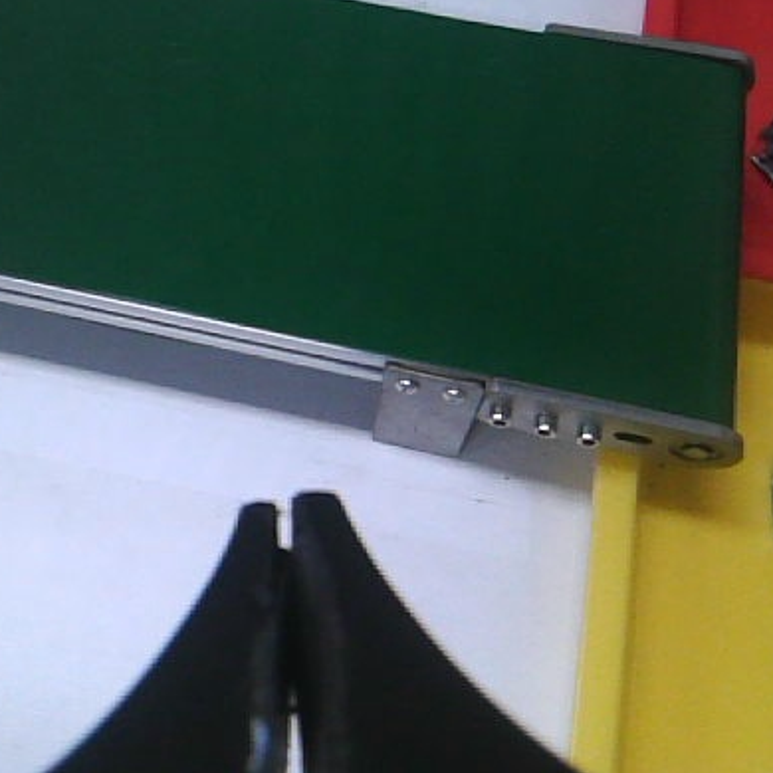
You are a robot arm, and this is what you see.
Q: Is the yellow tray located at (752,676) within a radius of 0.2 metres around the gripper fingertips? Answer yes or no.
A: no
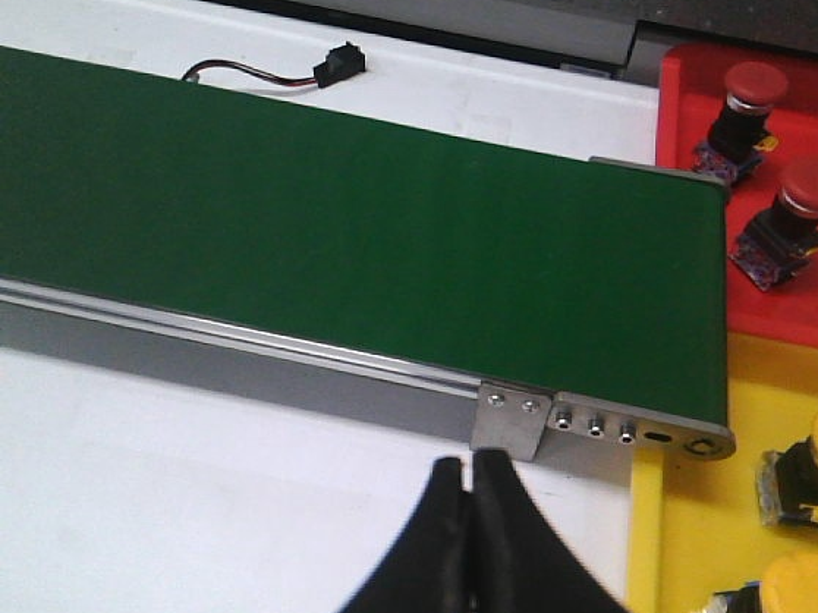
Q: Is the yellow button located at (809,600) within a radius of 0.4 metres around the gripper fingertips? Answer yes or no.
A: yes
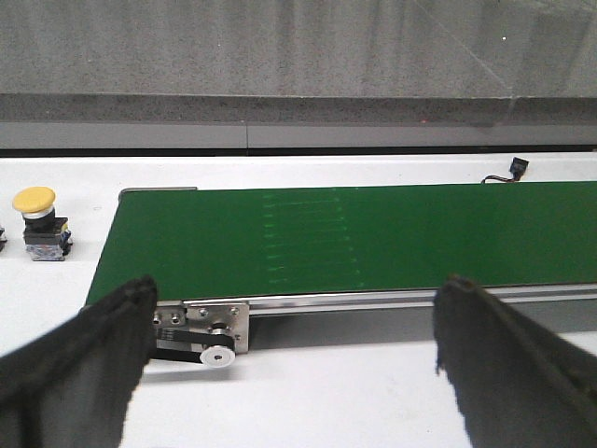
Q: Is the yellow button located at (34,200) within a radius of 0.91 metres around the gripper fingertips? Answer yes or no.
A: yes
